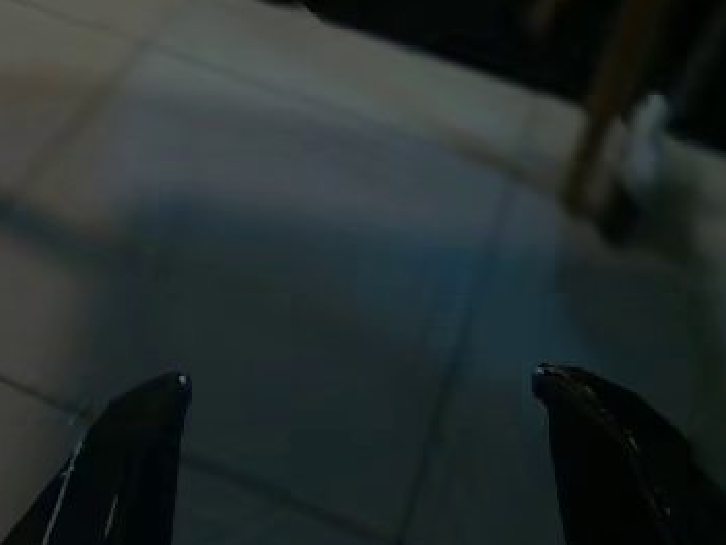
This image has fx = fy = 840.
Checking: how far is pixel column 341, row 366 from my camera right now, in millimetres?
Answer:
It's roughly 902 millimetres from the lens.
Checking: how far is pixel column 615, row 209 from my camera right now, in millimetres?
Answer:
It's roughly 1140 millimetres from the lens.
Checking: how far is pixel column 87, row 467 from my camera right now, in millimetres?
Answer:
It's roughly 85 millimetres from the lens.
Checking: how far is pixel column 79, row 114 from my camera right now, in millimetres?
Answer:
It's roughly 1045 millimetres from the lens.
